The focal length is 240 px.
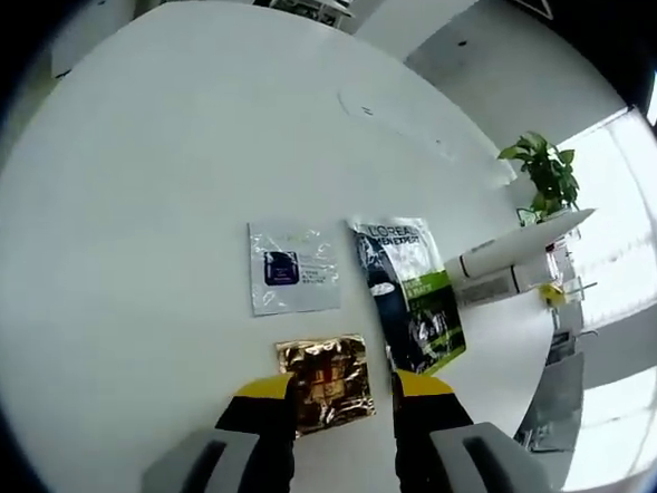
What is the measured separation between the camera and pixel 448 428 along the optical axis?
5.4 cm

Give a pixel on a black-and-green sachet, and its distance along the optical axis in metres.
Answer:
(412, 299), 0.189 metres

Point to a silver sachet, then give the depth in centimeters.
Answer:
(292, 269), 15.1 centimeters

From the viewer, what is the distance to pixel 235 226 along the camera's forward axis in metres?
0.143

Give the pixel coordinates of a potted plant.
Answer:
[546,170]

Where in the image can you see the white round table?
[142, 208]

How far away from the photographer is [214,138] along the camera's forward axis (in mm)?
158

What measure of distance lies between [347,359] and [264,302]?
6.5 centimetres

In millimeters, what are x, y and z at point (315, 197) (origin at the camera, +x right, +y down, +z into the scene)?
(-11, -39, 185)

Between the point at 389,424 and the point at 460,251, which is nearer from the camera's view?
the point at 389,424

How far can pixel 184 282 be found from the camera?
4.47 inches

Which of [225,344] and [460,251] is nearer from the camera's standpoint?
[225,344]

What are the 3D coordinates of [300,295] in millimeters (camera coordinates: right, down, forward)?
(-18, 31, 147)

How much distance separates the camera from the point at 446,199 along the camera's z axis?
316mm

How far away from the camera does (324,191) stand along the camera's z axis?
0.631ft

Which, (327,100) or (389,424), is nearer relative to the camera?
(389,424)

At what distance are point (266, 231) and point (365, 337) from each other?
0.101 m

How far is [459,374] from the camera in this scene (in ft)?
0.638

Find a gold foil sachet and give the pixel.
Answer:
(326, 380)

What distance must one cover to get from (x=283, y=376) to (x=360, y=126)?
0.281 metres

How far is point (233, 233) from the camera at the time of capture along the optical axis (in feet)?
0.459

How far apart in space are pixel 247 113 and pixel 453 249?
0.279 m
